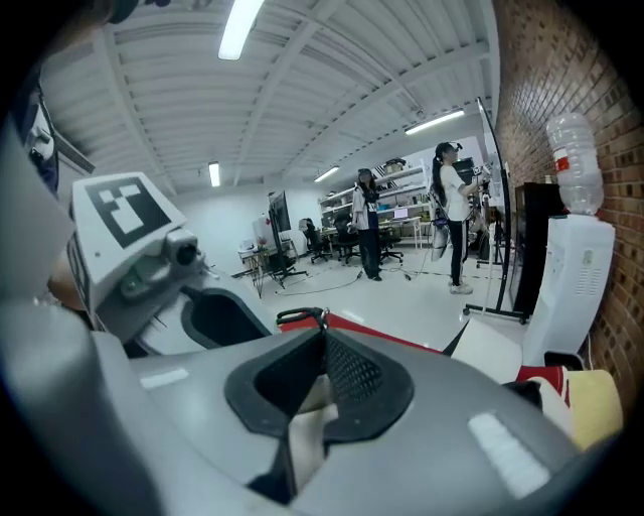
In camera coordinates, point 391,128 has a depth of 279 centimetres.
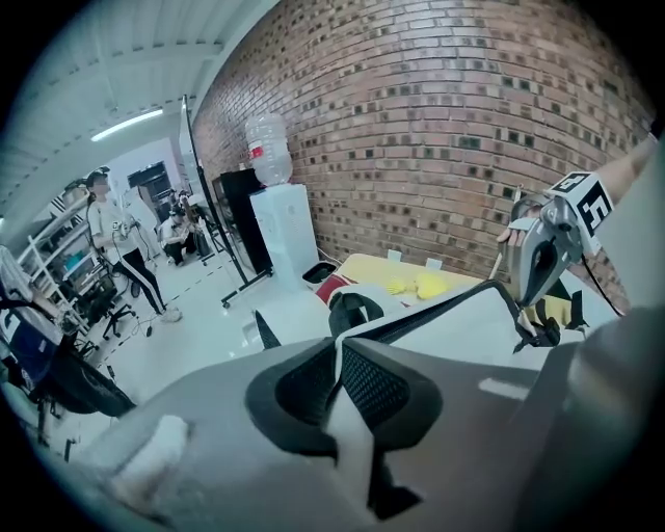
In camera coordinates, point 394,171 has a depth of 73 centimetres.
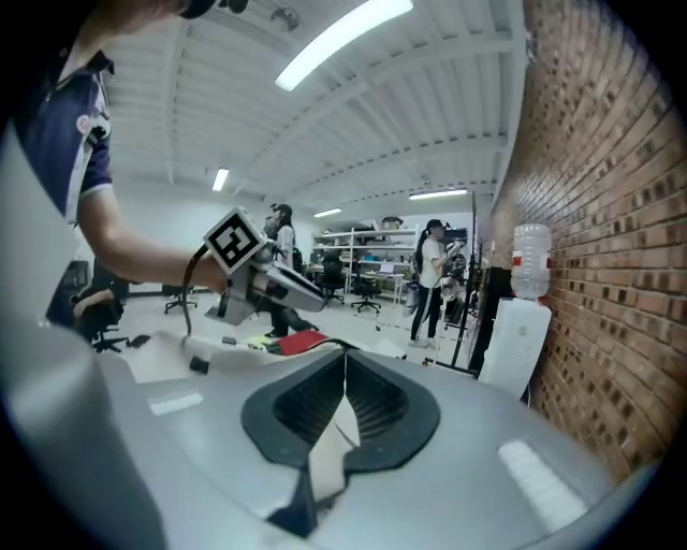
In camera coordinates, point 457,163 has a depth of 234 centimetres.
